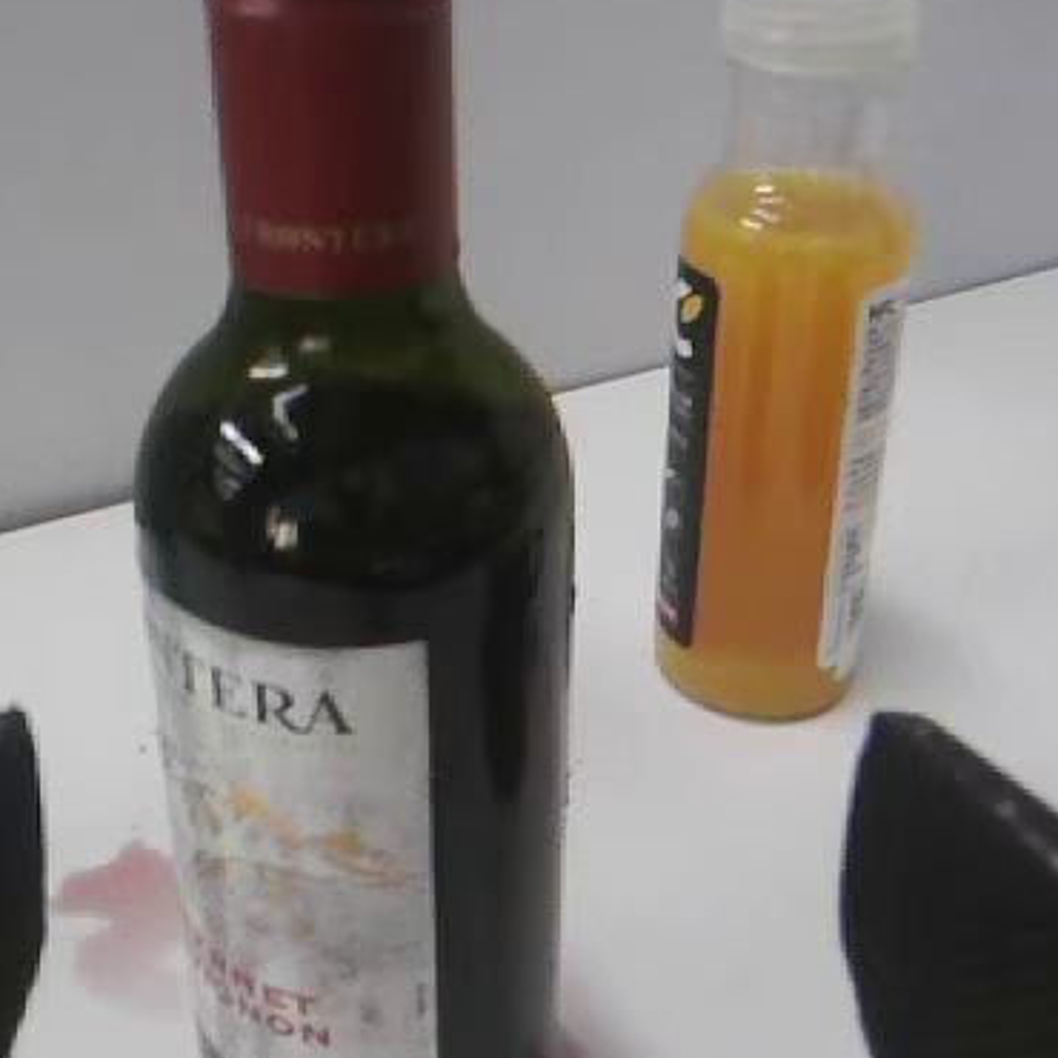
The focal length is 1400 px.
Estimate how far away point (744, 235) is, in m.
0.329
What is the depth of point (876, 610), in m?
0.420
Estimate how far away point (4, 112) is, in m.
0.420
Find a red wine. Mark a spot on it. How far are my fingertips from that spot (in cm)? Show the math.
Where the fingertips would meet: at (440, 822), depth ≈ 12.0 cm
Red wine: at (350, 481), depth ≈ 18.3 cm
Forward = object depth - fingertip depth = 18.3 - 12.0 = 6.3 cm
Right of the fingertips ≈ -1.1 cm
Down from the fingertips ≈ -2.7 cm
Distance = √(forward² + right² + down²) = √(6.3² + (-1.1)² + (-2.7)²) = 6.9 cm
